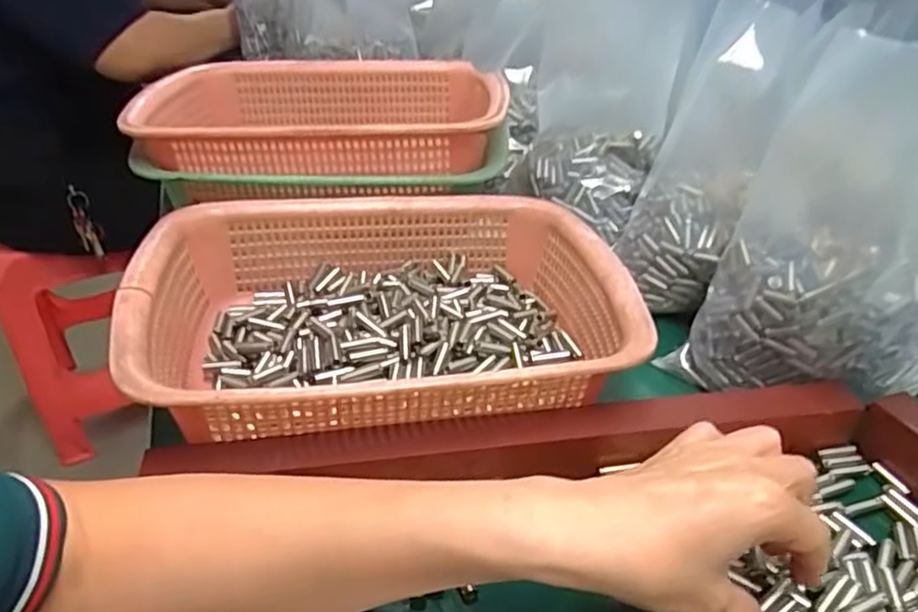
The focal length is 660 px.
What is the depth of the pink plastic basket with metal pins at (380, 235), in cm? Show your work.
Edges: (111, 327), (652, 317)
Physical span ≈ 35.1 cm
Span in pixels = √((652 − 111)² + (327 − 317)²) = 541 px
Distance = focal length × physical span ÷ span in pixels = 660 × 35.1 ÷ 541 = 42.8 cm
